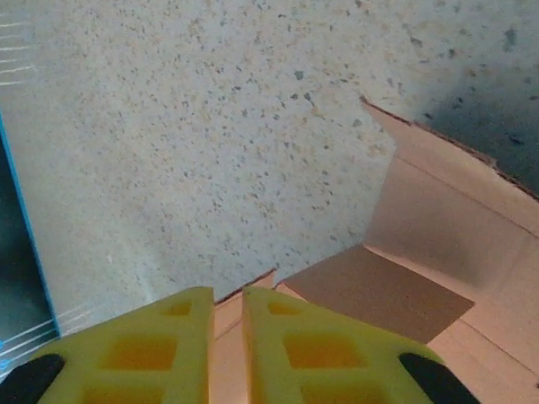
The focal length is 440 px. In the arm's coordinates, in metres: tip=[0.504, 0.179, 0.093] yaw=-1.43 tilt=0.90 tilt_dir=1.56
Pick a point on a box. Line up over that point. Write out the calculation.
Box: pixel (463, 268)
Where the gripper would land: (414, 202)
Offset right in the picture: about 0.018 m
Offset up in the picture: about -0.013 m
Picture right, in the arm's axes = (cos(yaw), sin(yaw)) = (cos(-1.43), sin(-1.43)) = (0.140, -0.990)
Picture up, in the arm's axes = (-sin(yaw), cos(yaw)) = (0.990, 0.140)
Move = offset right * picture right + offset up * picture up = 0.018 * (0.140, -0.990) + (-0.013) * (0.990, 0.140) = (-0.010, -0.020) m
Goal = tip + move = (0.504, 0.179) + (-0.010, -0.020) = (0.494, 0.159) m
Length of the move = sqrt((-0.010)^2 + (-0.020)^2) = 0.022 m
Lined up already (within 0.02 m)? 0.022 >= 0.02, so no
